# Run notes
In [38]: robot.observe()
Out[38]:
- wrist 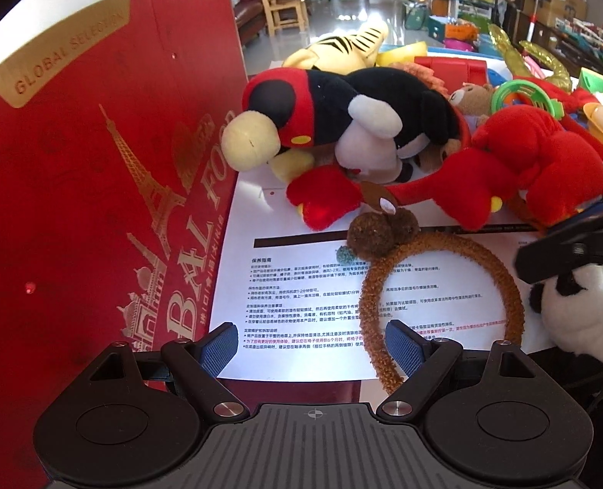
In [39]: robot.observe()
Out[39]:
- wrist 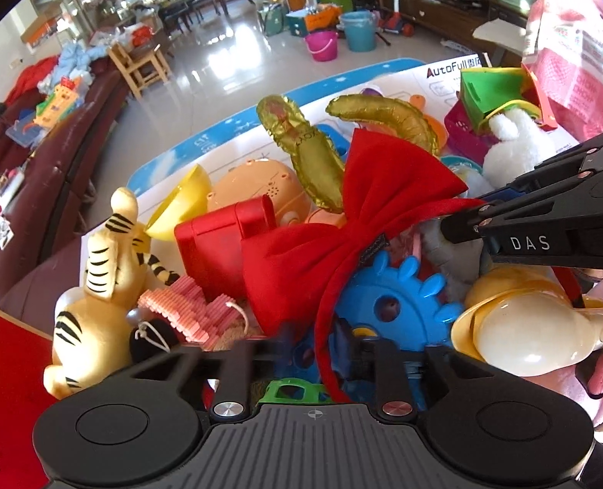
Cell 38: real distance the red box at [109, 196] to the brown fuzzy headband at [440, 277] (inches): 8
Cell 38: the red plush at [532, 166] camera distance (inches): 5
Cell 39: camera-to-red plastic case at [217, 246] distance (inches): 9
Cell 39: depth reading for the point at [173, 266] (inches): 10
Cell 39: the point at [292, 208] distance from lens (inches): 9
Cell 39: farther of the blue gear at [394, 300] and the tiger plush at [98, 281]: tiger plush
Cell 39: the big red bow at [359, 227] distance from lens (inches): 6
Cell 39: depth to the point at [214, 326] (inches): 7
